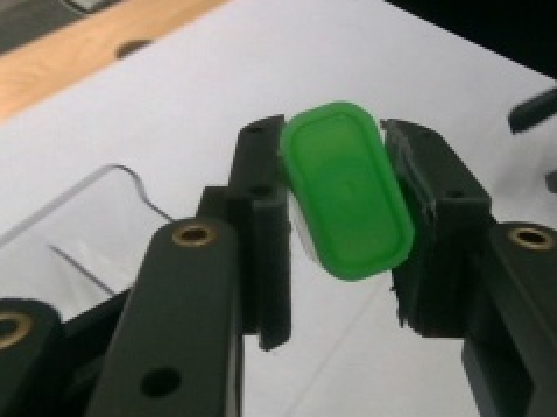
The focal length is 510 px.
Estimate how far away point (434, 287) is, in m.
0.092
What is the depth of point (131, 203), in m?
0.251
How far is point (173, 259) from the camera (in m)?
0.074
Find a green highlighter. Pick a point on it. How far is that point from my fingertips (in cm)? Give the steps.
Where the fingertips would meet: pixel (323, 188), depth ≈ 10.8 cm
Green highlighter: pixel (357, 224), depth ≈ 9.1 cm
Ahead = object depth − fingertip depth = 9.1 − 10.8 = -1.7 cm
Right of the fingertips ≈ 0.5 cm
Down from the fingertips ≈ 0.7 cm
Straight-line distance = √(ahead² + right² + down²) = √((-1.7)² + 0.5² + 0.7²) = 1.9 cm
